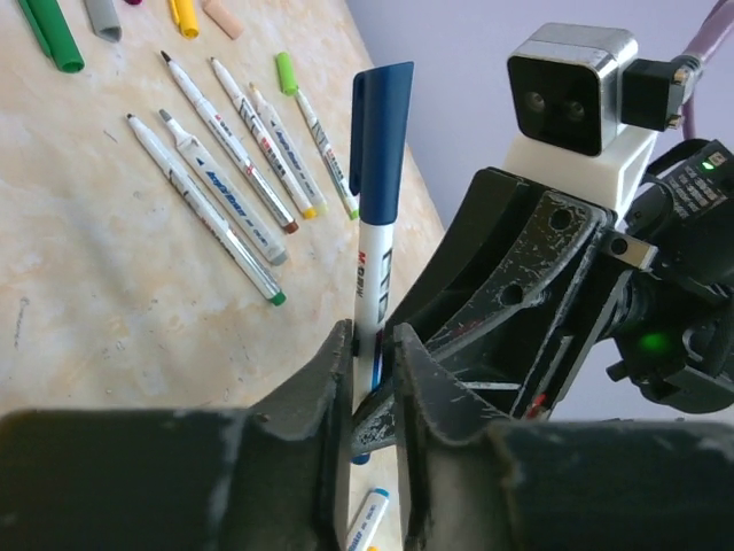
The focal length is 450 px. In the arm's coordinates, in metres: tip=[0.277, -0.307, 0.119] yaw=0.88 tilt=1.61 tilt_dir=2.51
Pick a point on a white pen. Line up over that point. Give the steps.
White pen: pixel (177, 175)
Spot straight below the gripper: (375, 333)
Error right in the picture ≈ -0.053 m
Error up in the picture ≈ 0.112 m
Picture right, in the arm's axes = (cos(yaw), sin(yaw)) = (cos(0.88), sin(0.88)) = (0.637, 0.771)
Picture up, in the arm's axes = (-sin(yaw), cos(yaw)) = (-0.771, 0.637)
Move = error right * picture right + error up * picture up = -0.053 * (0.637, 0.771) + 0.112 * (-0.771, 0.637) = (-0.120, 0.030) m
Target = tip + move = (0.277, -0.307) + (-0.120, 0.030) = (0.157, -0.277) m
Distance to move = sqrt((-0.120)^2 + 0.030^2) = 0.124 m
Already lined up (within 0.02 m)? 0.124 >= 0.02, so no
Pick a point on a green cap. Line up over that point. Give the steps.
Green cap: pixel (289, 85)
Spot straight below the gripper: (375, 333)
Error right in the picture ≈ -0.010 m
Error up in the picture ≈ 0.299 m
Picture right, in the arm's axes = (cos(yaw), sin(yaw)) = (cos(0.88), sin(0.88)) = (0.637, 0.771)
Picture up, in the arm's axes = (-sin(yaw), cos(yaw)) = (-0.771, 0.637)
Move = error right * picture right + error up * picture up = -0.010 * (0.637, 0.771) + 0.299 * (-0.771, 0.637) = (-0.237, 0.183) m
Target = tip + move = (0.277, -0.307) + (-0.237, 0.183) = (0.040, -0.124) m
Distance to move = sqrt((-0.237)^2 + 0.183^2) = 0.299 m
Already lined up (within 0.02 m)? 0.299 >= 0.02, so no
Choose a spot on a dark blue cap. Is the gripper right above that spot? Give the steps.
Dark blue cap: pixel (381, 91)
Spot straight below the gripper: (375, 333)
Error right in the picture ≈ -0.061 m
Error up in the picture ≈ 0.016 m
Picture right, in the arm's axes = (cos(yaw), sin(yaw)) = (cos(0.88), sin(0.88)) = (0.637, 0.771)
Picture up, in the arm's axes = (-sin(yaw), cos(yaw)) = (-0.771, 0.637)
Move = error right * picture right + error up * picture up = -0.061 * (0.637, 0.771) + 0.016 * (-0.771, 0.637) = (-0.051, -0.037) m
Target = tip + move = (0.277, -0.307) + (-0.051, -0.037) = (0.226, -0.344) m
Distance to move = sqrt((-0.051)^2 + (-0.037)^2) = 0.063 m
Lined up (within 0.02 m)? 0.063 >= 0.02, so no
